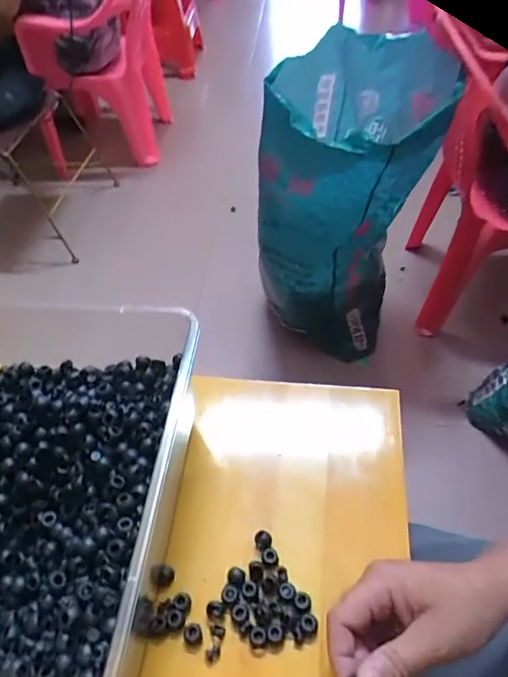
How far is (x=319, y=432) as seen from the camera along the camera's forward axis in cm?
57.1

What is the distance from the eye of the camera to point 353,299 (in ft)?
3.559

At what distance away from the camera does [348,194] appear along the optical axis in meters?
0.848

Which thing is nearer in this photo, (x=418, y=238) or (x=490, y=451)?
(x=490, y=451)

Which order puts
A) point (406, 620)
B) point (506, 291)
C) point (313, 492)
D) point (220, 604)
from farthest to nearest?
point (506, 291)
point (313, 492)
point (220, 604)
point (406, 620)

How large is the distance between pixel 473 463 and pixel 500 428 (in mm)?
132

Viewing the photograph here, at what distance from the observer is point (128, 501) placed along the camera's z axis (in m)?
0.401

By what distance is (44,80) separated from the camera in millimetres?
1552

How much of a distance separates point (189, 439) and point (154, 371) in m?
0.114

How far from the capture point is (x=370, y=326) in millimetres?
1161

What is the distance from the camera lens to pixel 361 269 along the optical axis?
104.0cm

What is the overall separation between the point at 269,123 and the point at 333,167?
124 mm

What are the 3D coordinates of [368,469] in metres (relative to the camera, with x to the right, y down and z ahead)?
(0.132, 0.151, 0.583)

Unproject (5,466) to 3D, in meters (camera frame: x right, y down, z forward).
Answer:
(-0.222, 0.114, 0.453)

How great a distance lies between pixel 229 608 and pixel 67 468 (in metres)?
0.186

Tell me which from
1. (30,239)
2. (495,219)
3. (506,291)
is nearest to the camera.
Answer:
(495,219)

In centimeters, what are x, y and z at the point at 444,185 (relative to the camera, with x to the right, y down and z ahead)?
(43.4, -34.9, 115.0)

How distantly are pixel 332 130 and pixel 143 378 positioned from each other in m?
0.741

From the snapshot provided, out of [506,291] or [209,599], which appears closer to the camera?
[209,599]

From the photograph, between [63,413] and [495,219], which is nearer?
[63,413]

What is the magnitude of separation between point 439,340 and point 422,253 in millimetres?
281

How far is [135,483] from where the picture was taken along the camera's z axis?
1.342 feet

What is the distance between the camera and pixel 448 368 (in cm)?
126.6
